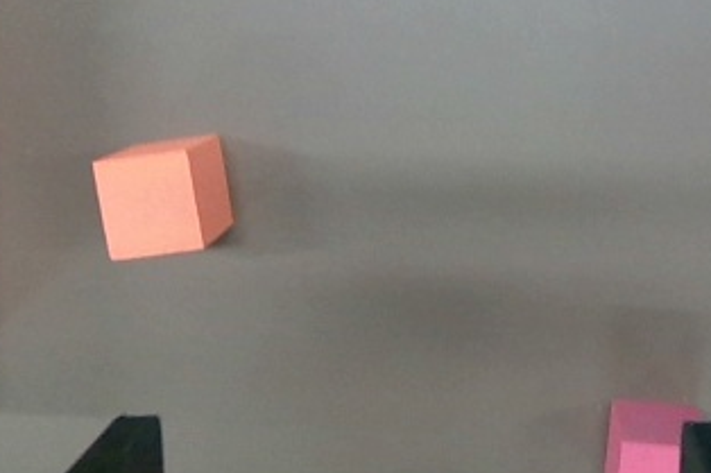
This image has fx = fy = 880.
Would the right arm have the shorter reach to the block at (164, 191), if arms stood at the photo's left and right edges?
Options: no | yes
-> no
To group a napkin with the block at (164, 191), which side of the photo, left or right, should it be placed on?
Options: left | right
-> left
